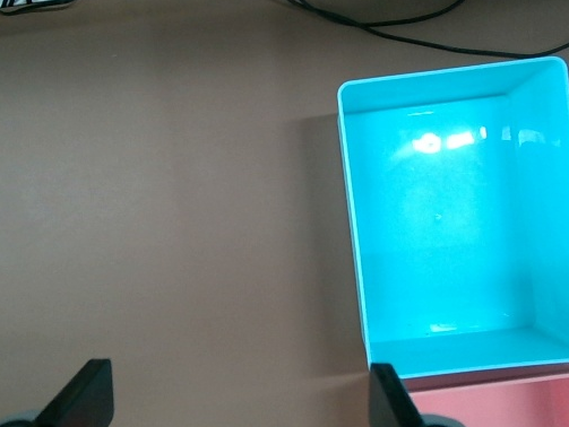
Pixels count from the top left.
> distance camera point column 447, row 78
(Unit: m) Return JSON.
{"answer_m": 0.479}
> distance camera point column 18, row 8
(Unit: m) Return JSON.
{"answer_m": 0.579}
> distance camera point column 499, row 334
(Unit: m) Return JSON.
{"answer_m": 0.545}
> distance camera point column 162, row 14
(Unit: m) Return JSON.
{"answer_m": 0.576}
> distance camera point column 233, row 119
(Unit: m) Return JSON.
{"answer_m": 0.572}
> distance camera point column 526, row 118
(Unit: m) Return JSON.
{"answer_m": 0.533}
